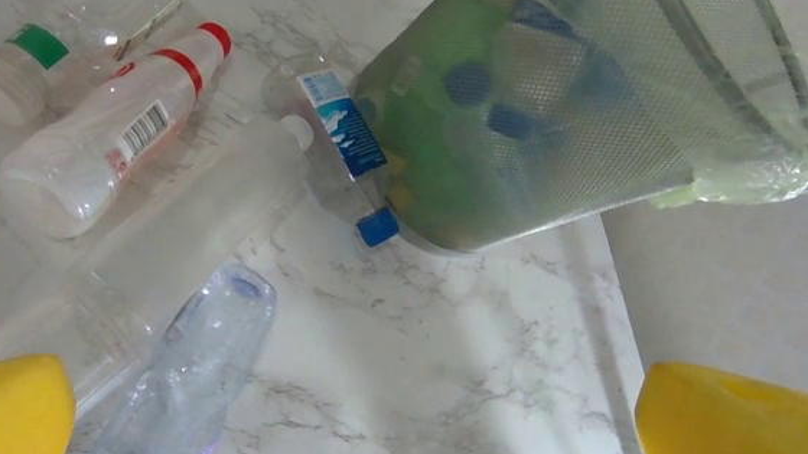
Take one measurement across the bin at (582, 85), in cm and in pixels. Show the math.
Physical size ≈ 35.2 cm
Opposite edges: (353, 85), (776, 16)
Apparent size = √((776 − 353)² + (85 − 16)²) = 429 px
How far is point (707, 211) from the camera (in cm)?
71.6
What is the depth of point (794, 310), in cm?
63.2
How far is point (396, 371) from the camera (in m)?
0.456
